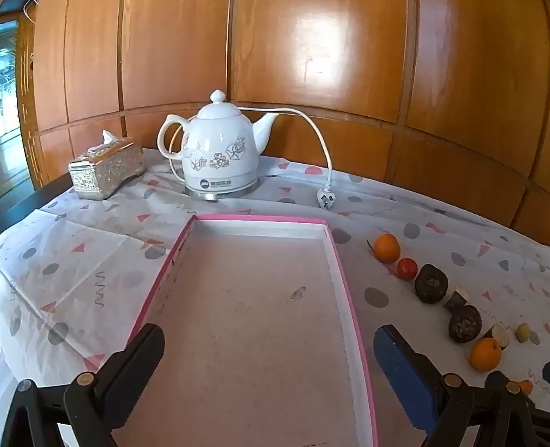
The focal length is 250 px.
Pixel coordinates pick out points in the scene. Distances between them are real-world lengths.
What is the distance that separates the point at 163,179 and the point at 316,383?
507mm

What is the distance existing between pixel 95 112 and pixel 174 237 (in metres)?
0.693

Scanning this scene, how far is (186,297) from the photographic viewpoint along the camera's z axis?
0.792ft

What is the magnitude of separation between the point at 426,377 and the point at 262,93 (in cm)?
56.6

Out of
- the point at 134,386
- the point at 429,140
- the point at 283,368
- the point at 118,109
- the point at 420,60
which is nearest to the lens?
the point at 134,386

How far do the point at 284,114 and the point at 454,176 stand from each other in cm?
40.5

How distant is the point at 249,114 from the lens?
536 millimetres

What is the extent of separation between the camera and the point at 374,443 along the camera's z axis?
10.3 centimetres

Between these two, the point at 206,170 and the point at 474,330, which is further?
the point at 206,170

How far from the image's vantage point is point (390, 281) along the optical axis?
28.4 centimetres

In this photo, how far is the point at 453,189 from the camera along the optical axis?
468 millimetres

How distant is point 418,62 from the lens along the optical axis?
0.370 m

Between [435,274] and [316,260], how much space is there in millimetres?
157

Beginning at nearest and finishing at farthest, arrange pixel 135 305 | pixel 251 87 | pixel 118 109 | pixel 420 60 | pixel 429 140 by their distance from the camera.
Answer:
pixel 135 305 → pixel 420 60 → pixel 429 140 → pixel 251 87 → pixel 118 109

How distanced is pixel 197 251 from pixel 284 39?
462 millimetres

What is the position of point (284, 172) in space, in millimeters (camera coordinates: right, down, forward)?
(21, -109, 531)

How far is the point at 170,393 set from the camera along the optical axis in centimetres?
15.1

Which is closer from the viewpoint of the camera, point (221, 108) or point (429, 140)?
point (221, 108)

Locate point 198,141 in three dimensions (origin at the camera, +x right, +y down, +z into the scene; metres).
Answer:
(-0.129, -0.144, 0.403)

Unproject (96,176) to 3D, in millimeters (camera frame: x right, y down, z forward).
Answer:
(-370, -110, 424)

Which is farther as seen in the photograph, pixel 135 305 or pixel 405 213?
pixel 405 213

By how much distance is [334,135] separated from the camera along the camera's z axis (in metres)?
0.509

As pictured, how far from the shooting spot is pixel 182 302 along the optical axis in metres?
0.235
